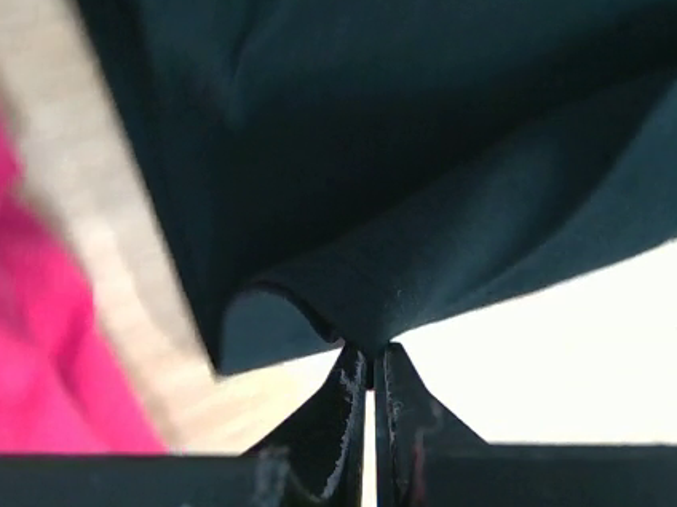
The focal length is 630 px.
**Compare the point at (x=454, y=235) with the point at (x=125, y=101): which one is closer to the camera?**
The point at (x=125, y=101).

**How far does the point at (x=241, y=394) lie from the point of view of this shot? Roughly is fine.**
25 cm.

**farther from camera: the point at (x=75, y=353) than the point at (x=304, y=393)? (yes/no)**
No.

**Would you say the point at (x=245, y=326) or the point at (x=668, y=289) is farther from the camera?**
The point at (x=668, y=289).

